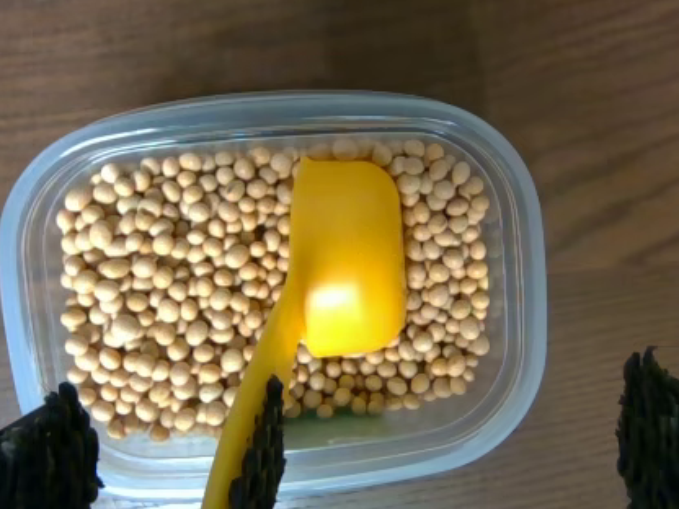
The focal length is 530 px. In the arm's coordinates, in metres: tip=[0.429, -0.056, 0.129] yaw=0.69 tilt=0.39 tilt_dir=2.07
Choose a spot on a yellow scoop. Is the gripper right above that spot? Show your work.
Yellow scoop: at (340, 304)
Spot straight below the gripper: (326, 347)
Gap right in the picture ≈ 0.003 m
Gap up in the picture ≈ 0.013 m
Picture right, in the arm's axes = (cos(yaw), sin(yaw)) = (cos(0.69), sin(0.69)) = (0.771, 0.637)
Picture up, in the arm's axes = (-sin(yaw), cos(yaw)) = (-0.637, 0.771)
Move = gap right * picture right + gap up * picture up = 0.003 * (0.771, 0.637) + 0.013 * (-0.637, 0.771) = (-0.006, 0.012) m
New position = tip + move = (0.429, -0.056) + (-0.006, 0.012) = (0.423, -0.044) m
Length of the move = sqrt((-0.006)^2 + 0.012^2) = 0.013 m
Lined up (within 0.02 m)? 0.013 < 0.02, so yes
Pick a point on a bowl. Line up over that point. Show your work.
Bowl: at (351, 452)
Spot straight below the gripper: (326, 347)
Gap right in the picture ≈ 0.008 m
Gap up in the picture ≈ -0.035 m
Picture right, in the arm's axes = (cos(yaw), sin(yaw)) = (cos(0.69), sin(0.69)) = (0.771, 0.637)
Picture up, in the arm's axes = (-sin(yaw), cos(yaw)) = (-0.637, 0.771)
Move = gap right * picture right + gap up * picture up = 0.008 * (0.771, 0.637) + (-0.035) * (-0.637, 0.771) = (0.028, -0.022) m
New position = tip + move = (0.429, -0.056) + (0.028, -0.022) = (0.457, -0.078) m
Length of the move = sqrt(0.028^2 + (-0.022)^2) = 0.036 m
Lined up to begin with (within 0.02 m)? 0.036 >= 0.02, so no
